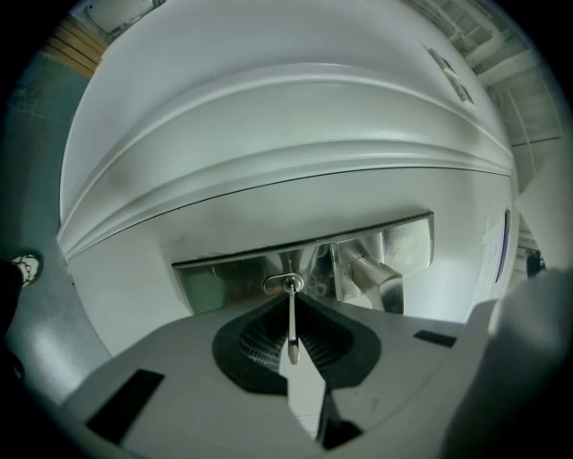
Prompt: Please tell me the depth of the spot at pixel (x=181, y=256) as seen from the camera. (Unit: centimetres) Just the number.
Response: 12.5

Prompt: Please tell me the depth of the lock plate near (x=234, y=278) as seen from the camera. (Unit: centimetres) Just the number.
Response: 12.1

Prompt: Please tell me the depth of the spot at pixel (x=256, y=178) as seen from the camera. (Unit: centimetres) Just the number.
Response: 11.9

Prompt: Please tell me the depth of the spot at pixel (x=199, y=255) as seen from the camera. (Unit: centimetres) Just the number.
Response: 12.5

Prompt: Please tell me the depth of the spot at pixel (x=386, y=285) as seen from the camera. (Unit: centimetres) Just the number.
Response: 7.5

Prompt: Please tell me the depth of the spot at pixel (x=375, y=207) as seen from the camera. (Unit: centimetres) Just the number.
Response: 12.5

